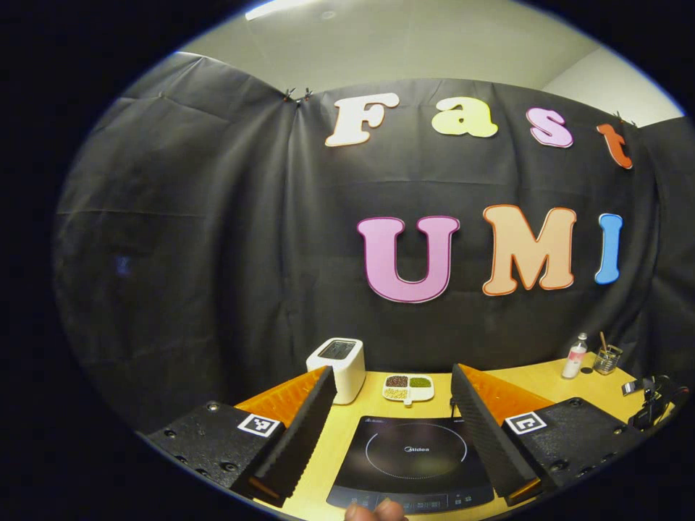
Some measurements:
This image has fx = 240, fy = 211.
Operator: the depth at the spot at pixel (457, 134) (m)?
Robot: Around 0.582m.
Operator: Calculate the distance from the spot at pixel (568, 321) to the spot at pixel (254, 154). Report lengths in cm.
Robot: About 130.0cm, straight-line.
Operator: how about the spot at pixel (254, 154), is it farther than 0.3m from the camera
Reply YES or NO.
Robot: YES
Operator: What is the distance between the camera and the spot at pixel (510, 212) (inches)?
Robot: 21.1in or so.
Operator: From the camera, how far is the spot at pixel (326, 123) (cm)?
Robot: 76.8cm or so.
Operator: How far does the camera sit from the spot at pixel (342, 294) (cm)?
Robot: Looks like 73.9cm.
